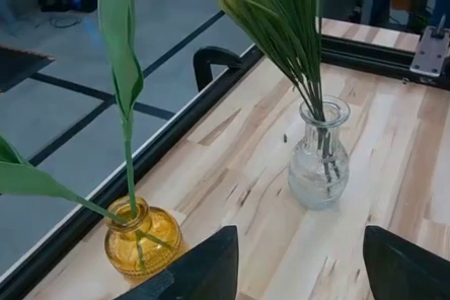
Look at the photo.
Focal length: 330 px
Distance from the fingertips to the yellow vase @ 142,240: 0.202 meters.
